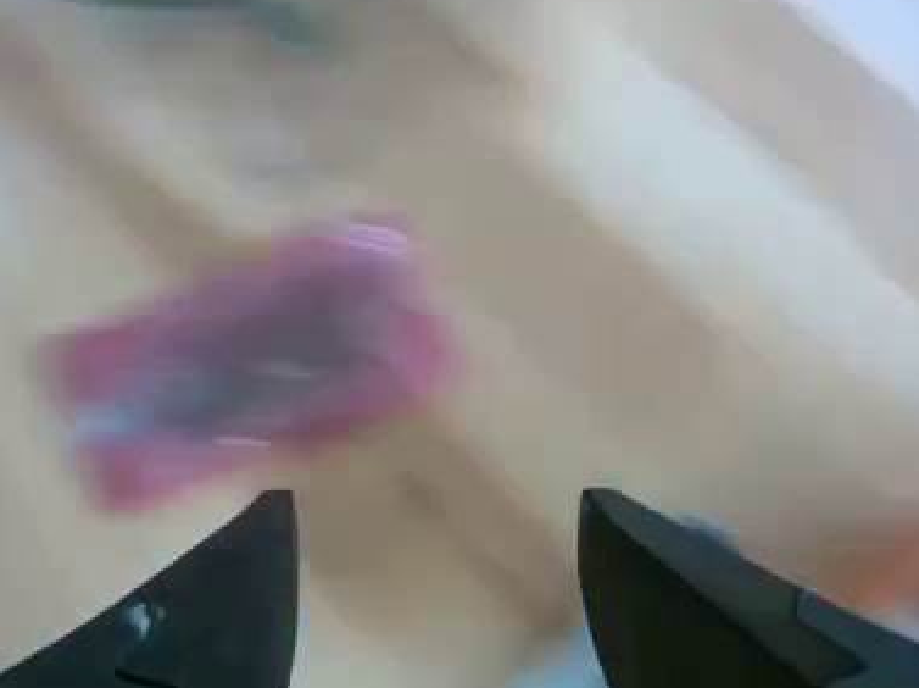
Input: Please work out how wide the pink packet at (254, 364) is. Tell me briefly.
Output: Just about 0.057 m.
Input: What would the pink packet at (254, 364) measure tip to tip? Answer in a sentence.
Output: It's 0.111 m long.
